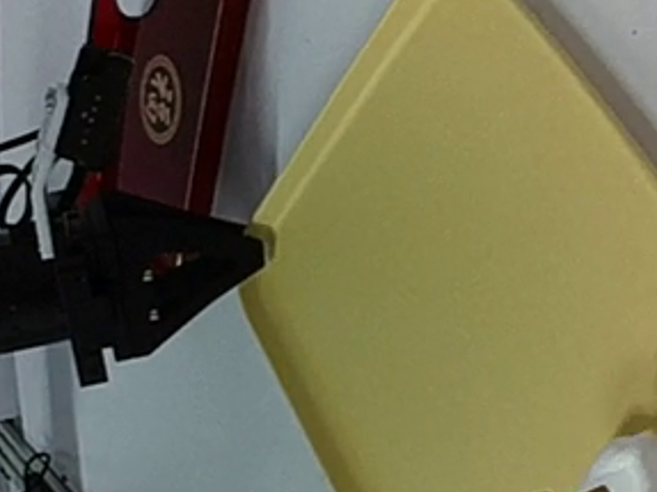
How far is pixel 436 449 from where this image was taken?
1.069 feet

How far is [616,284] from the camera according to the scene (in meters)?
0.25

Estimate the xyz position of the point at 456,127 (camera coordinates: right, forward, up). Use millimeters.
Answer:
(49, 298, 46)

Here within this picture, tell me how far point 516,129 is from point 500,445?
0.399 feet

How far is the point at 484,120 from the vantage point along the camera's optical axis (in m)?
0.29

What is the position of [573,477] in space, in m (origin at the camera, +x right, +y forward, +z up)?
(0.090, 0.270, -0.083)

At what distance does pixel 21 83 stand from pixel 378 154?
0.51 m

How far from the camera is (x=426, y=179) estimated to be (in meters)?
0.31

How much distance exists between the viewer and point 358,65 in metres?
0.33

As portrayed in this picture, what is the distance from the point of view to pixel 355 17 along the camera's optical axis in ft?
1.11

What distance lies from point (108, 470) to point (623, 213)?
531 mm

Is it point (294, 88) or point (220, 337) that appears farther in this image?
point (220, 337)

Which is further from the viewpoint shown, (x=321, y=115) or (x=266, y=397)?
(x=266, y=397)

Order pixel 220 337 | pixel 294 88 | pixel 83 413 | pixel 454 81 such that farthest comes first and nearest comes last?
pixel 83 413 > pixel 220 337 > pixel 294 88 > pixel 454 81

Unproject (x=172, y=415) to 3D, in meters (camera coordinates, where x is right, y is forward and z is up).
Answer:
(-0.107, 0.524, -0.115)

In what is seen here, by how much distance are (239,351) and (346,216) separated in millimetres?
130

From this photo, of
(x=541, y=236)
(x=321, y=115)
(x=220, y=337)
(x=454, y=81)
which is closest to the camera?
(x=541, y=236)

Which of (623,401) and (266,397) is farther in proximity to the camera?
(266,397)

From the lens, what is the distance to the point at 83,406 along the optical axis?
67.2cm

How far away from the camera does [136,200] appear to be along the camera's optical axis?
0.38 meters

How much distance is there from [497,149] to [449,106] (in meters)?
0.03

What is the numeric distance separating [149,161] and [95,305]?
0.585 feet

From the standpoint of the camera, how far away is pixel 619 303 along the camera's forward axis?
25.0 cm
